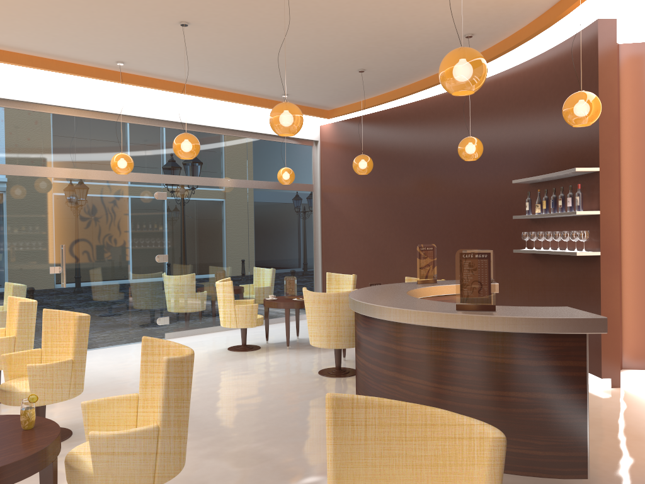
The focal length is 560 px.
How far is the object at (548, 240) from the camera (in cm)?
650.3
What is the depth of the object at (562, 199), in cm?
625.6
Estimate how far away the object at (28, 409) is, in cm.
279.7
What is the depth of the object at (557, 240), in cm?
634.2
